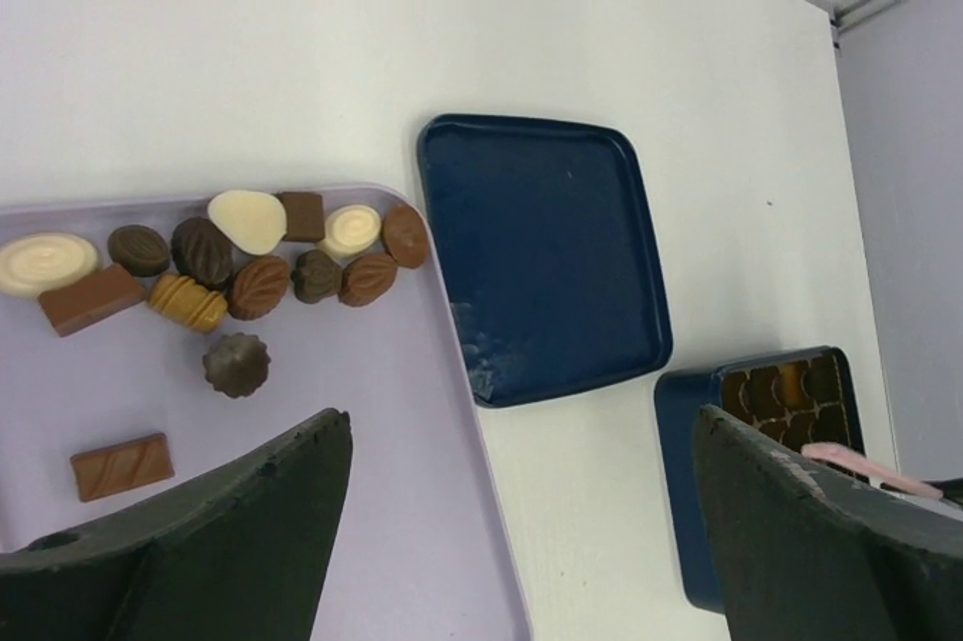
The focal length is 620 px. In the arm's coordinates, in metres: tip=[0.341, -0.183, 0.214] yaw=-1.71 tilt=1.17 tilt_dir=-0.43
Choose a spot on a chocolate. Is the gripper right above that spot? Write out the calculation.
Chocolate: pixel (130, 465)
Going straight down, the gripper lands at: (301, 445)
Error right in the picture ≈ -0.074 m
Error up in the picture ≈ -0.010 m
Picture right, in the arm's axes = (cos(yaw), sin(yaw)) = (cos(-1.71), sin(-1.71)) = (-0.139, -0.990)
Picture up, in the arm's axes = (-sin(yaw), cos(yaw)) = (0.990, -0.139)
Move = error right · picture right + error up · picture up = -0.074 · (-0.139, -0.990) + (-0.010) · (0.990, -0.139) = (0.000, 0.075) m
Goal = tip + move = (0.341, -0.183) + (0.000, 0.075) = (0.341, -0.108) m
Length of the move = √(0.000² + 0.075²) = 0.075 m
Lined up (within 0.02 m)? 0.075 ≥ 0.02, so no
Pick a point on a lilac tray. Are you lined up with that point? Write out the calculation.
Lilac tray: pixel (54, 397)
Going straight down, the gripper lands at: (301, 445)
Error right in the picture ≈ -0.103 m
Error up in the picture ≈ 0.018 m
Picture right, in the arm's axes = (cos(yaw), sin(yaw)) = (cos(-1.71), sin(-1.71)) = (-0.139, -0.990)
Picture up, in the arm's axes = (-sin(yaw), cos(yaw)) = (0.990, -0.139)
Move = error right · picture right + error up · picture up = -0.103 · (-0.139, -0.990) + 0.018 · (0.990, -0.139) = (0.032, 0.099) m
Goal = tip + move = (0.341, -0.183) + (0.032, 0.099) = (0.373, -0.084) m
Length of the move = √(0.032² + 0.099²) = 0.104 m
Lined up (within 0.02 m)? 0.104 ≥ 0.02, so no
